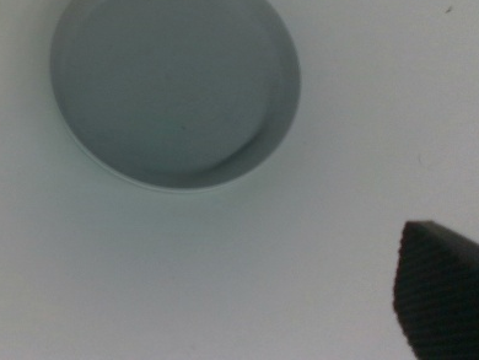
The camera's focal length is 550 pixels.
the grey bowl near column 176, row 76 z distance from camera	42.2 centimetres
